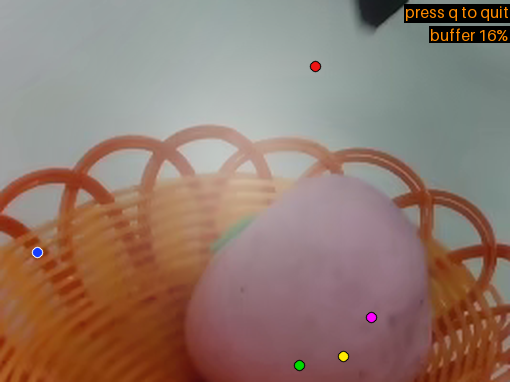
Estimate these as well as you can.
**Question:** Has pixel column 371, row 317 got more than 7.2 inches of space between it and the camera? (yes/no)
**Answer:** yes

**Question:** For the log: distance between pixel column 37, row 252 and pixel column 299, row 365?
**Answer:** 3.2 inches

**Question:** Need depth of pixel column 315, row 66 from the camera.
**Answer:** 21.3 inches

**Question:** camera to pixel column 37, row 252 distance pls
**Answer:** 12.4 inches

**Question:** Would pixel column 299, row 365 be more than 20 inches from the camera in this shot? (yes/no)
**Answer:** no

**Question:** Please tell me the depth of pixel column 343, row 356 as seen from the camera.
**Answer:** 11.1 inches

